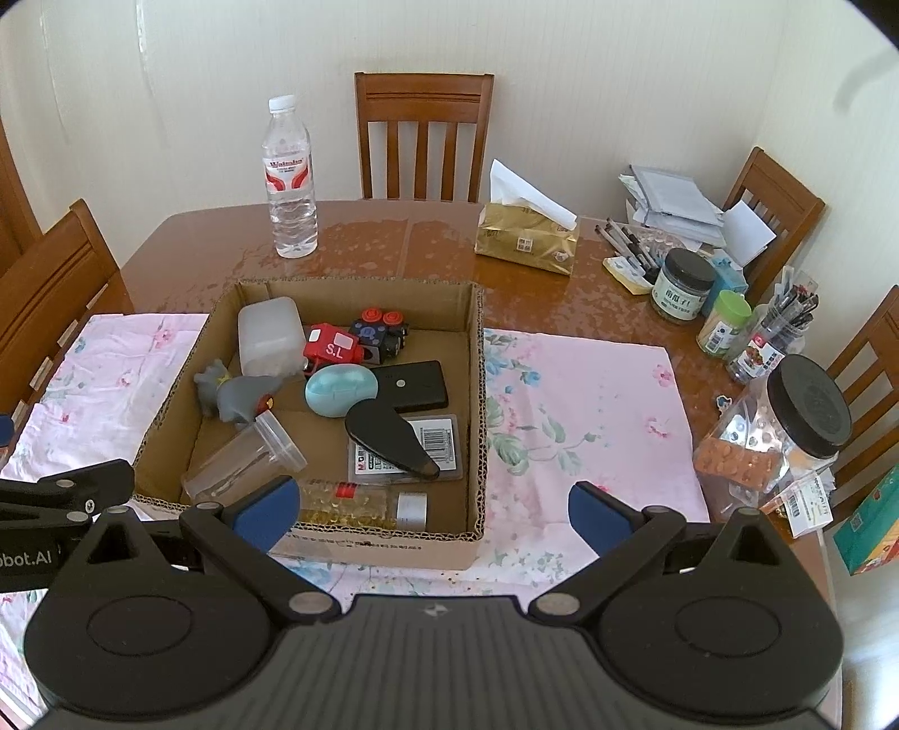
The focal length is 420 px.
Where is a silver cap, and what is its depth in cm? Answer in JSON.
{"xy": [412, 512], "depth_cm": 26.1}
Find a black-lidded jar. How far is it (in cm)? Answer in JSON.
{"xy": [787, 432], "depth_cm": 22.5}
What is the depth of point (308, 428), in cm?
34.7
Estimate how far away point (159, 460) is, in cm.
27.1
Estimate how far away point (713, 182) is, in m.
1.104
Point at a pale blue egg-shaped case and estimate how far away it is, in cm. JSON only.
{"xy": [340, 390], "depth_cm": 32.2}
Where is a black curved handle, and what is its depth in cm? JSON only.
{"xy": [388, 438], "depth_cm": 31.2}
